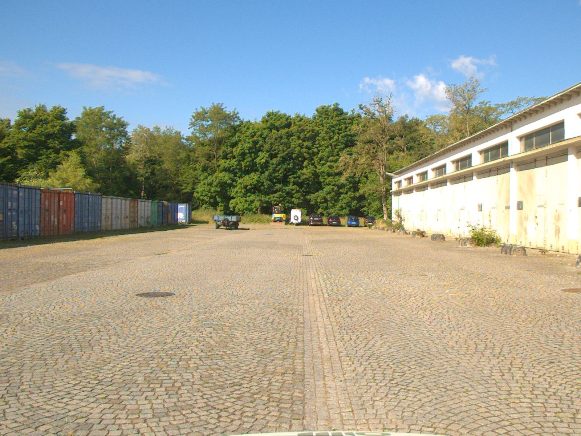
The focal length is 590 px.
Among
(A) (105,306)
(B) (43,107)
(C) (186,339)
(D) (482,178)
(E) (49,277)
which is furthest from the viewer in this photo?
(B) (43,107)

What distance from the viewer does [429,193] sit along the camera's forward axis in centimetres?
4478

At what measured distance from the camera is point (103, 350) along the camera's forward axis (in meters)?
6.58

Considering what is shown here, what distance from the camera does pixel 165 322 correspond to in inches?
325

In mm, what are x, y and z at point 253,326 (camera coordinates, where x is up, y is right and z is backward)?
(-1414, -507, -8050)

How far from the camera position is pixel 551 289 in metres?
11.3

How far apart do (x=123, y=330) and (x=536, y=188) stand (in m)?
21.1

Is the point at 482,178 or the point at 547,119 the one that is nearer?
the point at 547,119

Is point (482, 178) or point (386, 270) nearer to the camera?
point (386, 270)

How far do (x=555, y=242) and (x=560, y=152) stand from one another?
3368mm

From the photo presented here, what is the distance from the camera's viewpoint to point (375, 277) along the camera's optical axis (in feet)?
47.0

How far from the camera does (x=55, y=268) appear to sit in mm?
16758

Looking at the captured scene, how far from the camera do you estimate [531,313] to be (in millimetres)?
8729

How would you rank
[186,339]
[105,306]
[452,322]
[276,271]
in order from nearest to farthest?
[186,339], [452,322], [105,306], [276,271]

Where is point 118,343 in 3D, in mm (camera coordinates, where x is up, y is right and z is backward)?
(-1392, -2005, -6937)

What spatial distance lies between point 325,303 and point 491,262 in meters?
9.38

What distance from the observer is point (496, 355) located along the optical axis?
6263 mm

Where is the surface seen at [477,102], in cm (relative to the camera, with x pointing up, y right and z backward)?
(1399, 2378, -7368)

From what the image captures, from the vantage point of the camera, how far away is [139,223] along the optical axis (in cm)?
5243

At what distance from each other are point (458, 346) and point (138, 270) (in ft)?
37.6

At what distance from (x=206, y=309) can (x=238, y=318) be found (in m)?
0.97

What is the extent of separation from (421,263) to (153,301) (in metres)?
10.2

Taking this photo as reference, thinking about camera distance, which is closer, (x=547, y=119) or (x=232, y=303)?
(x=232, y=303)
